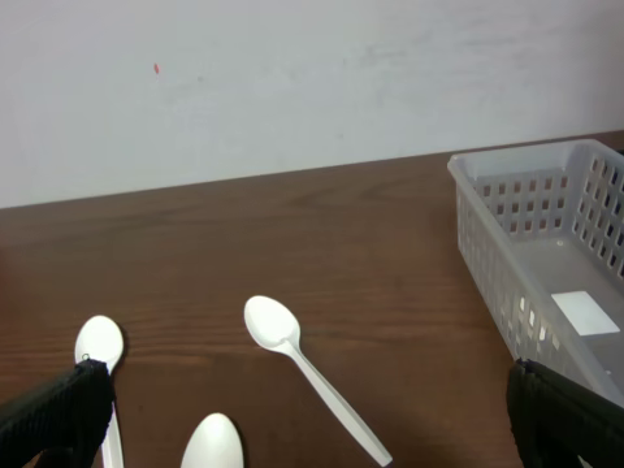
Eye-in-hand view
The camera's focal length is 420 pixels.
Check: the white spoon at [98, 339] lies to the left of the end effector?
Yes

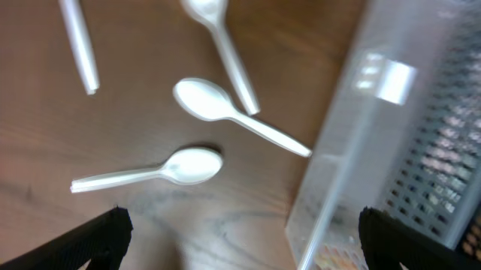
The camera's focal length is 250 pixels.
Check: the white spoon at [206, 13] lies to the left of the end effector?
Yes

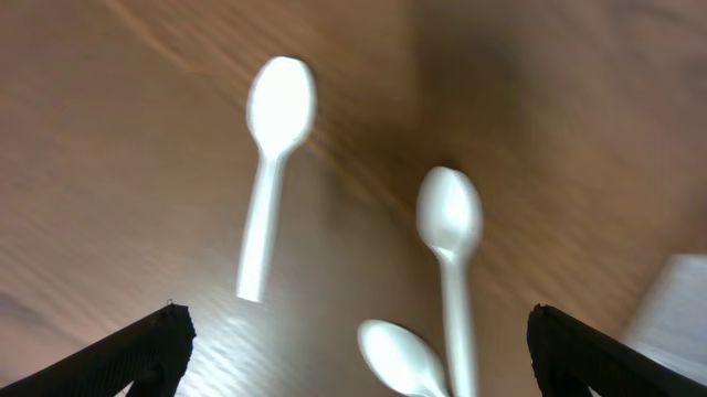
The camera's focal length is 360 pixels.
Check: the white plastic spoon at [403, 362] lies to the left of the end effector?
No

